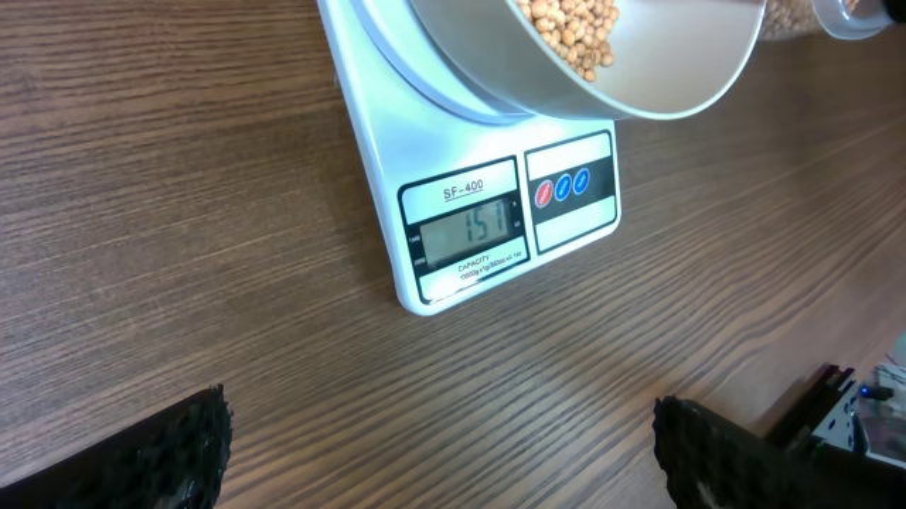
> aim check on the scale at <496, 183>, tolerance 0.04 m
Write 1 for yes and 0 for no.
1
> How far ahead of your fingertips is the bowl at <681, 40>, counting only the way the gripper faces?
0.154 m
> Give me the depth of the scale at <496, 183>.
0.219 m
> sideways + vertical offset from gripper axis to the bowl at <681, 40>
0.101 m to the right / 0.069 m up
